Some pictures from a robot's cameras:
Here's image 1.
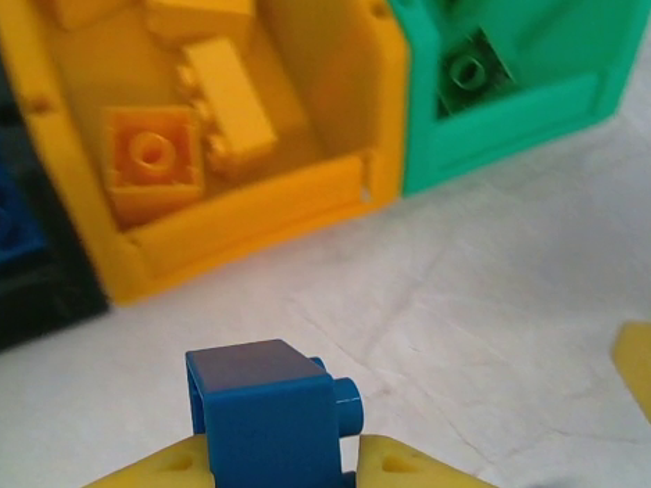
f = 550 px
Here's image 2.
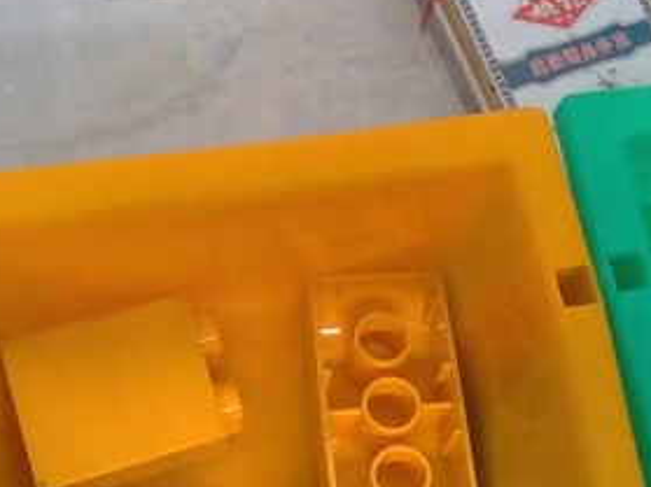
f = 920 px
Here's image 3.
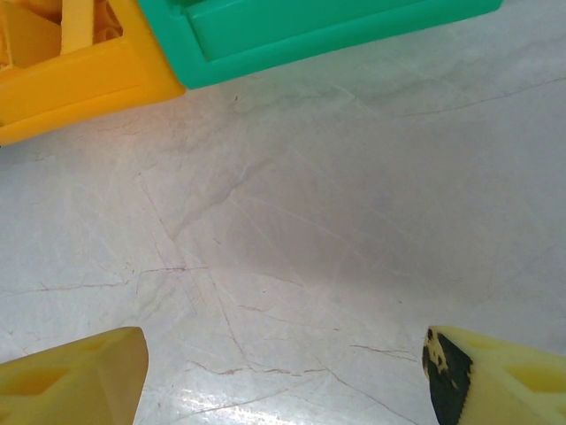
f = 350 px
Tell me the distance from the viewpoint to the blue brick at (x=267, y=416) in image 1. 7.4 centimetres
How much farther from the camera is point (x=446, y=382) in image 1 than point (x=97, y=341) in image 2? 6.0 centimetres
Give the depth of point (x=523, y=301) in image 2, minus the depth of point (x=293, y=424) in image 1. 9.3 centimetres
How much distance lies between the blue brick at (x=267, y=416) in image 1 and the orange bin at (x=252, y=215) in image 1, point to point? 13.1 centimetres
